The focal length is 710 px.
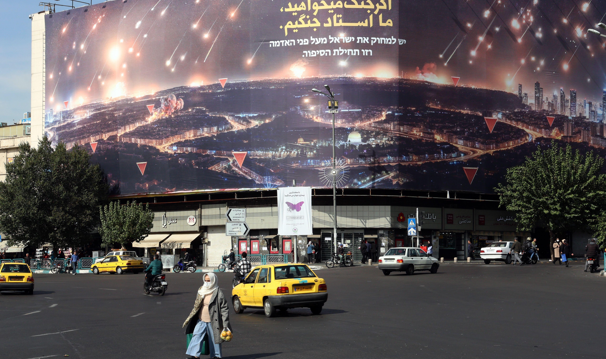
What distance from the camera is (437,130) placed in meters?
54.2

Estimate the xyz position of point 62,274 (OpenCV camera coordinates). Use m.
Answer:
(-16.21, 6.38, 47.37)

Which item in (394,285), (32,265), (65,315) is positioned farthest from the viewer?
(32,265)

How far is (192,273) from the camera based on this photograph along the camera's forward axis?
4304 cm

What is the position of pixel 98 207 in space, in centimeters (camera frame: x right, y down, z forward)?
(-1656, 230, 5695)

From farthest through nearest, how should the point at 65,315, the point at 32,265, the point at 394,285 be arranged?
the point at 32,265 → the point at 394,285 → the point at 65,315

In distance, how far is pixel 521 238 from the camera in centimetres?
5969

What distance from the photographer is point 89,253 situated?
204 feet

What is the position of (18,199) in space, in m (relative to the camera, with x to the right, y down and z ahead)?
(-21.78, 1.56, 53.62)

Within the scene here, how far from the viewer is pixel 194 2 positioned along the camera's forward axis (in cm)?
5769

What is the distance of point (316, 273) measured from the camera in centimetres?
3717

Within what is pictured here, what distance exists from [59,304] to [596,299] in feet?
52.3

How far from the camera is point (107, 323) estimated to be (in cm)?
1637

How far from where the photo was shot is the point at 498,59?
188 feet

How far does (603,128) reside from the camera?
202ft

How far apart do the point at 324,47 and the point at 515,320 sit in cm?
4082

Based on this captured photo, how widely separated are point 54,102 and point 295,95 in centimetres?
2548

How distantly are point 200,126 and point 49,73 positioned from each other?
19.8 m

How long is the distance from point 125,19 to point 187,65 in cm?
863

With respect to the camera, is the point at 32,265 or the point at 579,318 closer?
the point at 579,318

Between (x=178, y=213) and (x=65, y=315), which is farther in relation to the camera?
(x=178, y=213)

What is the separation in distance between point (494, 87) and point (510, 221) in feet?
37.0

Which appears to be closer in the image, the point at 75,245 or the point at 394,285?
the point at 394,285
